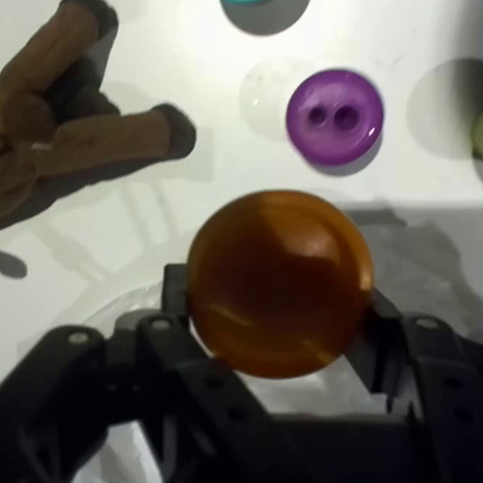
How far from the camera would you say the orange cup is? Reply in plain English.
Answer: In this image, the depth of the orange cup is roughly 144 mm.
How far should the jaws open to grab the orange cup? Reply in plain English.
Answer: The real-world width of the orange cup is close to 49 mm.
